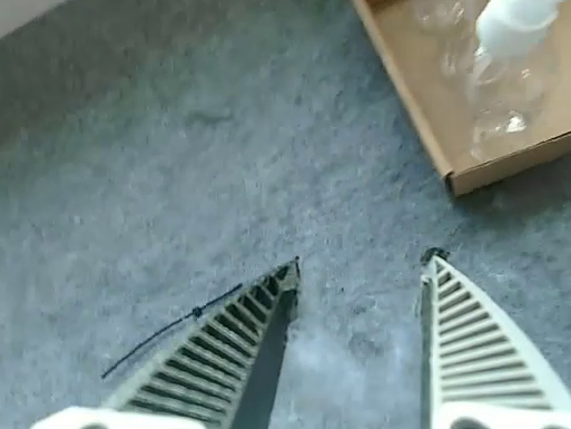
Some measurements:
- Compute the depth of the grey carpet located at [125, 154] in camera coordinates. A rough figure will do. Don't use digits.
- fifteen inches
- I'd like to know which is nearer the camera: the point at [391, 291] or the point at [126, 5].
- the point at [391, 291]
- The point at [126, 5] to the grey carpet located at [125, 154], how far? A rough figure will do. Don't use digits.
- five inches
